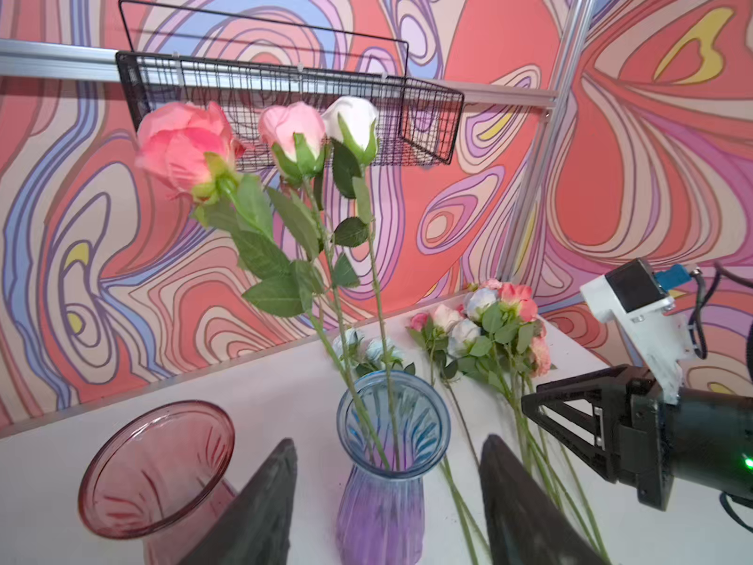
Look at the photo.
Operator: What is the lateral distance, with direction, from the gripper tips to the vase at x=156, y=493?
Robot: left by 194 mm
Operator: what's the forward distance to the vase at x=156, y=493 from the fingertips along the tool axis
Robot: 104 mm
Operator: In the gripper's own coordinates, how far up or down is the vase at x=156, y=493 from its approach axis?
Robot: down by 185 mm
